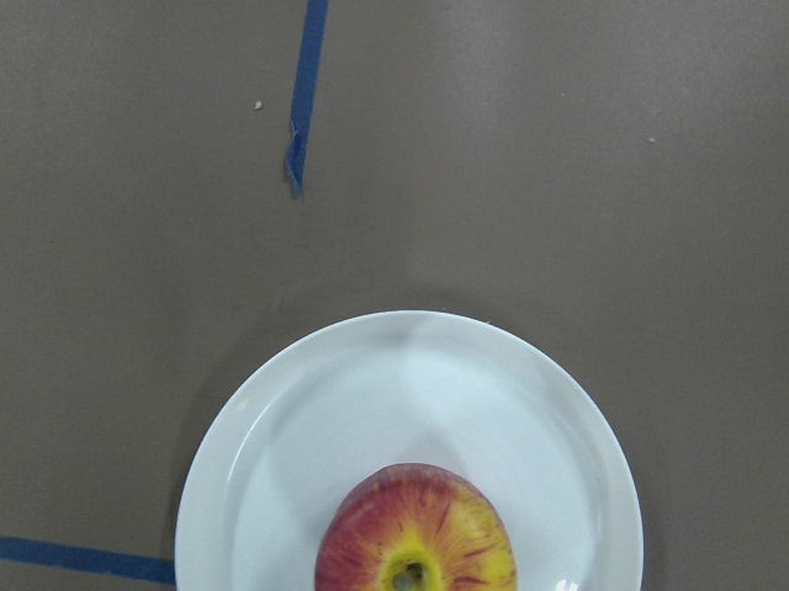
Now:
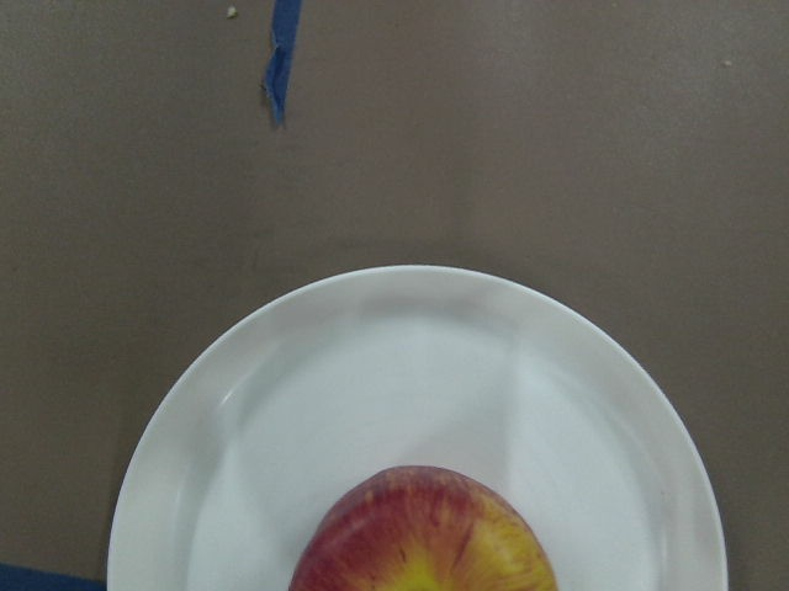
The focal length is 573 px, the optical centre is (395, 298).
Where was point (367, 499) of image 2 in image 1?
[375, 488]
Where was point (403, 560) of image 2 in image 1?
[401, 531]
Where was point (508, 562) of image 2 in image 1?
[474, 530]
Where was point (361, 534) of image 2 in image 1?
[370, 513]
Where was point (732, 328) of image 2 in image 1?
[656, 351]
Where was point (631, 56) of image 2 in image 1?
[575, 136]
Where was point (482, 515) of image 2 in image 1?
[456, 497]
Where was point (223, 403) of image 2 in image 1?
[260, 418]
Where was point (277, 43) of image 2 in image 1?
[296, 130]
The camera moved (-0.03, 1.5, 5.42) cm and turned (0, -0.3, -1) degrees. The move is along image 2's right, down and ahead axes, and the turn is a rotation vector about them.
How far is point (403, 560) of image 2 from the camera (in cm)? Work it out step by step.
In image 1: (401, 531)
Lens distortion: small
Corrected for the turn = (401, 531) rotated by (0, 0.3, 1) degrees = (400, 531)
Shift in y = 531 − 560 = -29 px
Pixels from centre = 531 − 298 = 233 px
Depth = (focal length × move down − pixels from centre × move ahead) ÷ shift = (573 × 1.5 − 233 × 5.42) ÷ (-29) = (859.5 − 1262.86) ÷ (-29) = -403.36 ÷ (-29) = 13.9 cm
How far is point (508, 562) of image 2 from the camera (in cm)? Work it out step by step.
In image 1: (474, 530)
Lens distortion: small
Corrected for the turn = (474, 530) rotated by (0, 0.3, 1) degrees = (473, 532)
Shift in x = 473 − 508 = -35 px
Pixels from centre = 473 − 395 = 78 px
Depth = (focal length × move right − pixels from centre × move ahead) ÷ shift = (573 × (-0.03) − 78 × 5.42) ÷ (-35) = (-17.19 − 422.76) ÷ (-35) = -439.95 ÷ (-35) = 12.6 cm
